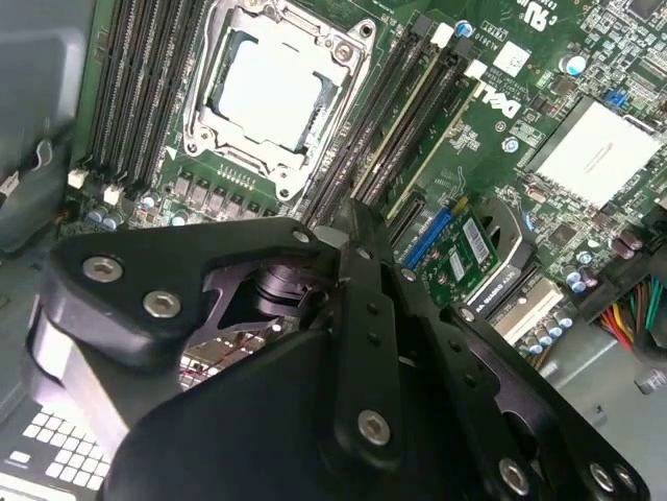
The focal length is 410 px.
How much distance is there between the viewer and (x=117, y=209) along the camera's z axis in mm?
252

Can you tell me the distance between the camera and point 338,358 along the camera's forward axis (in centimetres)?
7.5

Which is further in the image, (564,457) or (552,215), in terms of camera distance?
(552,215)

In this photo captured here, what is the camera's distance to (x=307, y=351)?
0.081 m

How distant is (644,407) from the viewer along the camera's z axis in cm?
21.2

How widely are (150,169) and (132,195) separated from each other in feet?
0.058

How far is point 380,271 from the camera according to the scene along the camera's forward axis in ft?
0.424

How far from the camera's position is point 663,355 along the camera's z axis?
20.2 cm

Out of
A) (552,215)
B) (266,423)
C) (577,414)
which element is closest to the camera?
(266,423)

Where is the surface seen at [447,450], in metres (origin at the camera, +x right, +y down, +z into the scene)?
(0.020, 0.036, 0.073)

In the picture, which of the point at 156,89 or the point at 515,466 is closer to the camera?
the point at 515,466

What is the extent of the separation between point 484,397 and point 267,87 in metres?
0.172

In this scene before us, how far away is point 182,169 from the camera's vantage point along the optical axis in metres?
0.234

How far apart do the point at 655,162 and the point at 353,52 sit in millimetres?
166

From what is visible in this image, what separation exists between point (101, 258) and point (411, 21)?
174 mm

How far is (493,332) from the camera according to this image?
117 millimetres

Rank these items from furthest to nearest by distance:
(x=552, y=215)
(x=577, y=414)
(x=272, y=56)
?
(x=552, y=215), (x=272, y=56), (x=577, y=414)

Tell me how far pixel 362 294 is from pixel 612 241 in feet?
0.696

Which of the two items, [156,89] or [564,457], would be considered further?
[156,89]

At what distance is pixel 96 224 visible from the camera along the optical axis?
259 mm

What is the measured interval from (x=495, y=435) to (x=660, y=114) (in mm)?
209

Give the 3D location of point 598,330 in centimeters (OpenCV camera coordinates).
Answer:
(16.5, 5.1, 25.3)

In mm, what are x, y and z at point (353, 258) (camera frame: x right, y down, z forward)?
(6, 3, 121)
